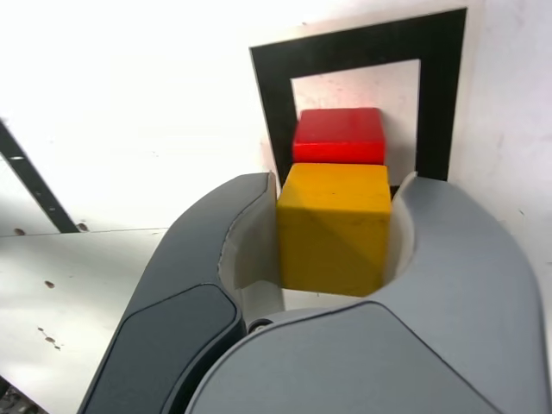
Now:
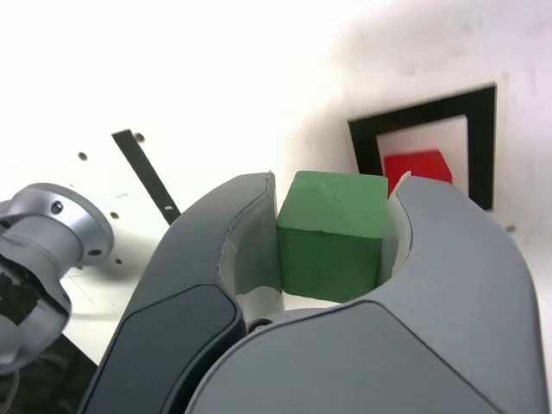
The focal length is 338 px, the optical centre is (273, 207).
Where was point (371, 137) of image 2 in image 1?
[283, 79]
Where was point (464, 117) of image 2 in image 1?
[415, 60]
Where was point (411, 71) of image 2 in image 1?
out of view
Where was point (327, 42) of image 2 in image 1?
out of view
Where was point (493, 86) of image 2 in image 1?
[463, 11]
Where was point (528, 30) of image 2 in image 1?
out of view
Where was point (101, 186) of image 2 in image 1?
out of view
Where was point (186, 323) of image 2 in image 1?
on the gripper
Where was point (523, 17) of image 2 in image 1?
out of view
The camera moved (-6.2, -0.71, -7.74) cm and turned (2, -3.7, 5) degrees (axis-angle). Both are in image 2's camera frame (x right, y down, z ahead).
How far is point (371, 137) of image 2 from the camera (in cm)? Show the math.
Match in image 1: (283, 79)
Lens distortion: small
Corrected for the turn = (283, 79) rotated by (-2, 3.7, -5) degrees = (294, 91)
Shift in x = 294 - 371 = -77 px
Pixels from centre = 294 - 273 = 21 px
Depth = (focal length * move right - pixels from centre * move ahead) / shift = (338 * (-6.2) - 21 * (-7.74)) / (-77) = (-2095.6 - (-162.54)) / (-77) = -1933.06 / (-77) = 25.1 cm
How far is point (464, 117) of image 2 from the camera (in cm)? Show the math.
Match in image 1: (415, 60)
Lens distortion: small
Corrected for the turn = (415, 60) rotated by (-2, 3.7, -5) degrees = (426, 57)
Shift in y = 57 - 117 = -60 px
Pixels from centre = 57 - 207 = -150 px
Depth = (focal length * move down - pixels from centre * move ahead) / shift = (338 * (-0.71) - (-150) * (-7.74)) / (-60) = (-239.98 - 1161) / (-60) = -1400.98 / (-60) = 23.3 cm
